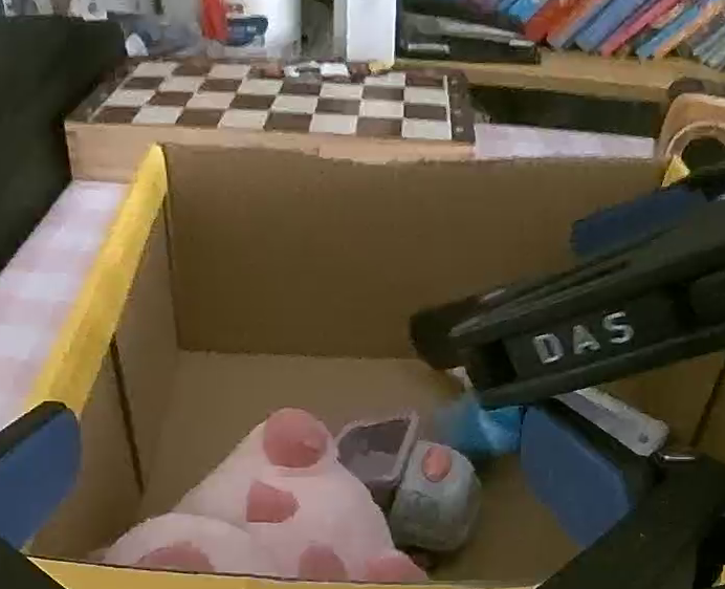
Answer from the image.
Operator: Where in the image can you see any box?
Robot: (134,233)
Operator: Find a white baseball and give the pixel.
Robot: not in view
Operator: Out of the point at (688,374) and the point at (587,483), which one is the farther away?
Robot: the point at (688,374)
